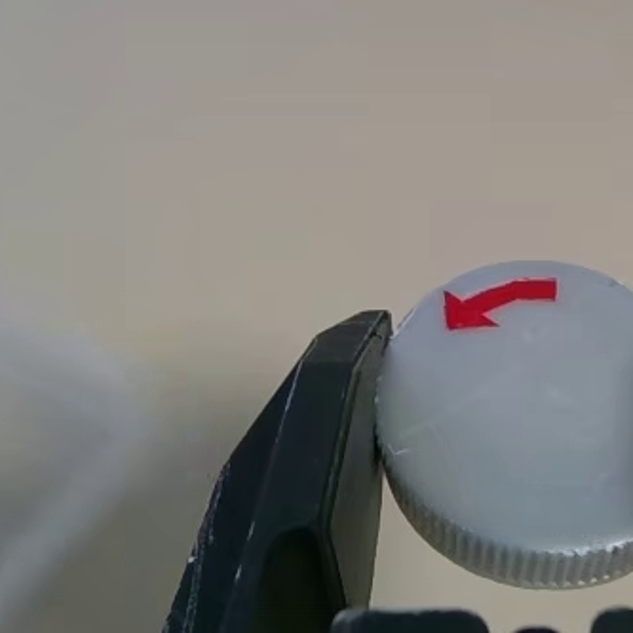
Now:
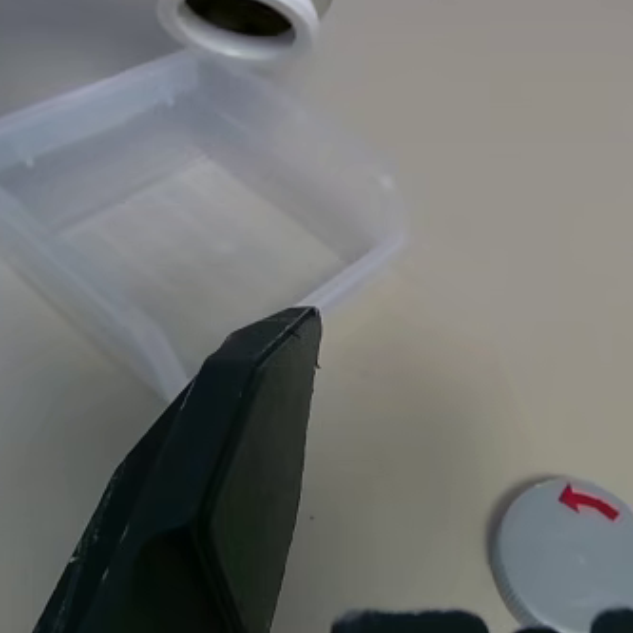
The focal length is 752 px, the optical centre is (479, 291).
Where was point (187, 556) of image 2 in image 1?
on the gripper
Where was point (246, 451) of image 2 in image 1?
on the gripper
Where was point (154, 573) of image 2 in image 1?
on the gripper
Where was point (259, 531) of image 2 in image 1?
on the gripper
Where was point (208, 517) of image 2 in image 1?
on the gripper
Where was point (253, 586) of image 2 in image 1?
on the gripper
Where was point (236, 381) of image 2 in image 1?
on the gripper
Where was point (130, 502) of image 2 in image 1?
on the gripper
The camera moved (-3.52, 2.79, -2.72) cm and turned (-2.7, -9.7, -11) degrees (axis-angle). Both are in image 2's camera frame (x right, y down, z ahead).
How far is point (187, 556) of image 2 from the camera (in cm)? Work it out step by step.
In image 1: it moves with the camera, so can't triangulate
Estimated depth: about 7.7 cm
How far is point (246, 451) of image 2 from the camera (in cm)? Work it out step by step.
In image 1: it moves with the camera, so can't triangulate
Estimated depth: about 9.0 cm
